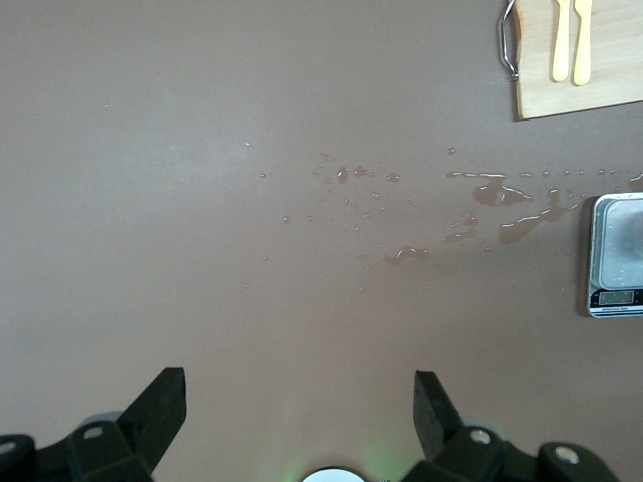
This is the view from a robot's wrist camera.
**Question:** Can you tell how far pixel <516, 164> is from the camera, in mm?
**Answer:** 613 mm

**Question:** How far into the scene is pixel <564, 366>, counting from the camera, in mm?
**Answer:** 676 mm

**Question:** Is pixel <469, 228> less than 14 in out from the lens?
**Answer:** no

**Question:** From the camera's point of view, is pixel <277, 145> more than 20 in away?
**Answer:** yes

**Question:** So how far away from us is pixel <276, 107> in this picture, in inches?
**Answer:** 23.8 in

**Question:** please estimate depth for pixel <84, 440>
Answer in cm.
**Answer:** 10.2 cm

